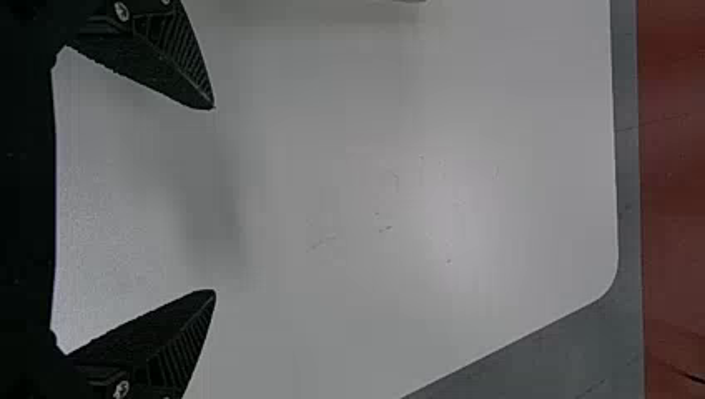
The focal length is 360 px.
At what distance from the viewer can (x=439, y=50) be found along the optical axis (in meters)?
0.27

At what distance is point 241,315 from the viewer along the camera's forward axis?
0.735 feet

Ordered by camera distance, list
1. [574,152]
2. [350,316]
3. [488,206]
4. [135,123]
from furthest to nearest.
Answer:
1. [574,152]
2. [488,206]
3. [350,316]
4. [135,123]

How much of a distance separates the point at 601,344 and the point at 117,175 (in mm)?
2248

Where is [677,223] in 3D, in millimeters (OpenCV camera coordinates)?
(1802, 144, 2017)

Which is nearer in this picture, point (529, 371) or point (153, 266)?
point (153, 266)

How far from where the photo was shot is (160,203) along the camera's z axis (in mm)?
200

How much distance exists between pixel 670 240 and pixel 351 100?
250.7cm

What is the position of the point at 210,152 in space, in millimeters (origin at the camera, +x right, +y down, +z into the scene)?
(-86, -27, 209)

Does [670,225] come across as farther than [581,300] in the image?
Yes

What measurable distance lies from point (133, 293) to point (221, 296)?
0.05m

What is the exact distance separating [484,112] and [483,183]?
58 mm

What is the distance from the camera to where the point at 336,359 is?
0.25 m

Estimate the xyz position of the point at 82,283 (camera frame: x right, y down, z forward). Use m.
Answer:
(-0.145, 0.045, 0.188)

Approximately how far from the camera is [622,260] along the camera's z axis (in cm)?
181.3

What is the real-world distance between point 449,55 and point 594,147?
0.616 feet

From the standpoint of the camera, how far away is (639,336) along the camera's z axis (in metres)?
1.96

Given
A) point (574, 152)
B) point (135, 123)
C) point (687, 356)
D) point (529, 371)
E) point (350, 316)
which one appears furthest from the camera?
point (687, 356)

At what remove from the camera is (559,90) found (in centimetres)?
32.3

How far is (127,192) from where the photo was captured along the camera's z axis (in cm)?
19.3

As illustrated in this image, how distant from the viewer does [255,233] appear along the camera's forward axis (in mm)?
224

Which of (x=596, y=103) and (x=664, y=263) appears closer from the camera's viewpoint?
(x=596, y=103)

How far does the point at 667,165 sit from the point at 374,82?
2338mm
